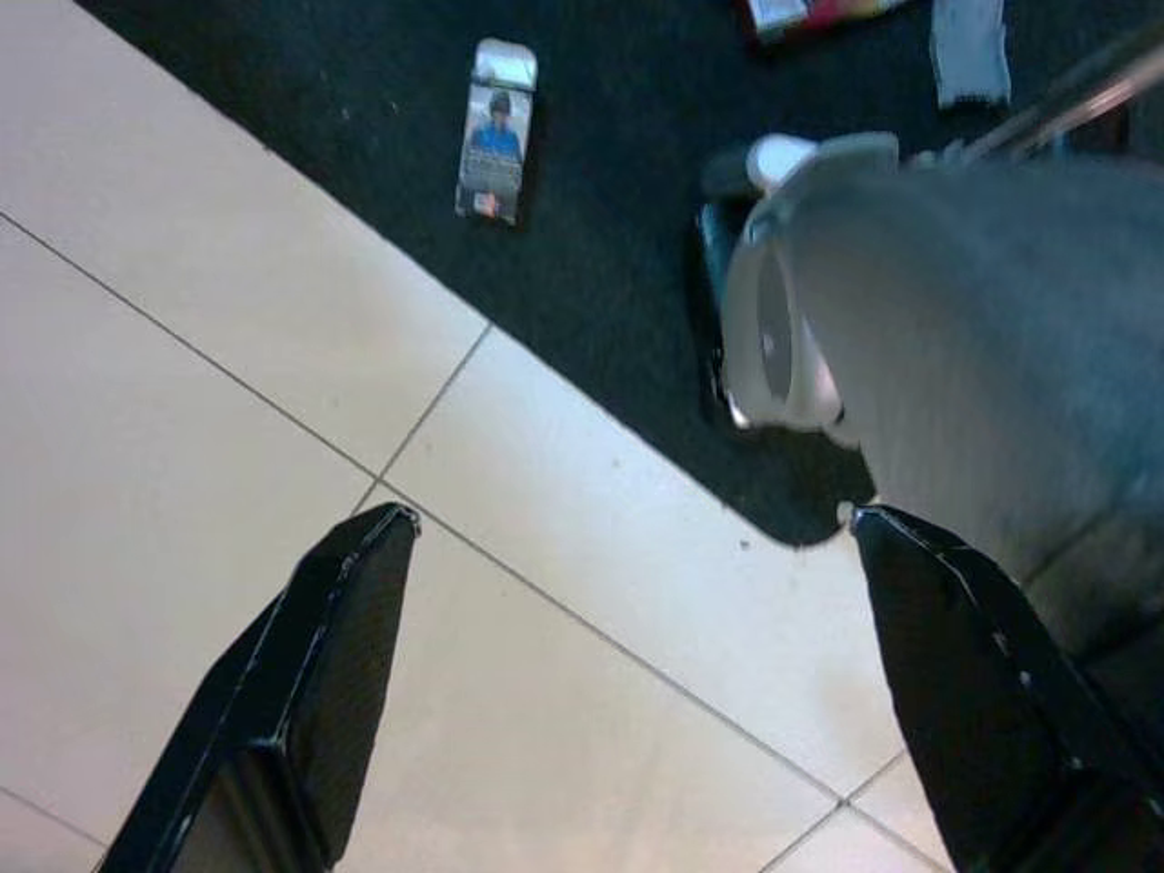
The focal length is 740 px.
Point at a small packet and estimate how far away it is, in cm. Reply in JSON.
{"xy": [497, 131], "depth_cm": 56.1}
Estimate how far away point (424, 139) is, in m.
0.58
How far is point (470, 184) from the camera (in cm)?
58.3
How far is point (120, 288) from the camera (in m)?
0.65
